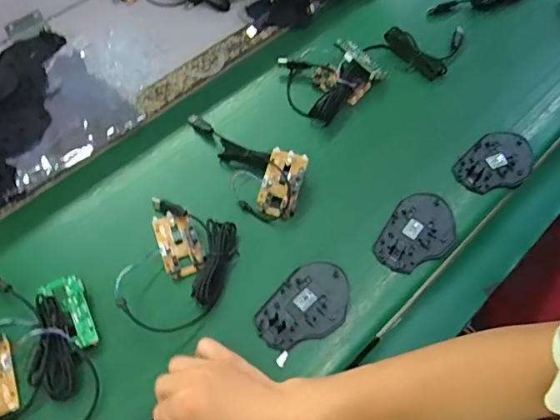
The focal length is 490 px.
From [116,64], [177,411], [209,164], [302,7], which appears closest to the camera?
[177,411]

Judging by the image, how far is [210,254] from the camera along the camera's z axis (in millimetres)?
543

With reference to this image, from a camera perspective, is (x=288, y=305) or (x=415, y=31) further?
(x=415, y=31)

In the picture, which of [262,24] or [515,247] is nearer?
[515,247]

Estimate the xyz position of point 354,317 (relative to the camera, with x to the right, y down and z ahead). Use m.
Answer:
(0.078, 0.112, 0.508)

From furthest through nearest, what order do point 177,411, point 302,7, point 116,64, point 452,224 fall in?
point 302,7 → point 116,64 → point 452,224 → point 177,411

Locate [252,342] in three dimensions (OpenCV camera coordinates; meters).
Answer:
(-0.029, 0.135, 0.499)

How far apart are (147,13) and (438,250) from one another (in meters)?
0.59

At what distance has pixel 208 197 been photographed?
601mm

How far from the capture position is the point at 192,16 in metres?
0.79

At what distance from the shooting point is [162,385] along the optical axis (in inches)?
17.16

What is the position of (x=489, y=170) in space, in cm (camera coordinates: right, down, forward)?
(25.8, -4.9, 59.9)

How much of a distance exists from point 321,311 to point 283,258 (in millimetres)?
78

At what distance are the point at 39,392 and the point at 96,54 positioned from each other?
1.605 ft

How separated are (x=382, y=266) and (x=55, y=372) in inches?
13.87

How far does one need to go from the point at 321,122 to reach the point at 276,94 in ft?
0.29

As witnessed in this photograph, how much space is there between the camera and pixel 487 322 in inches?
42.95

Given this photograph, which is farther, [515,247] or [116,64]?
[116,64]

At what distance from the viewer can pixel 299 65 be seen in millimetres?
709

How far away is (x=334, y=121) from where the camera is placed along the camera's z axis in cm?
65.7

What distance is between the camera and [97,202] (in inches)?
23.97

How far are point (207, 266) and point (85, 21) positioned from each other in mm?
514

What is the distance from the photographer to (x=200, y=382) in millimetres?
399
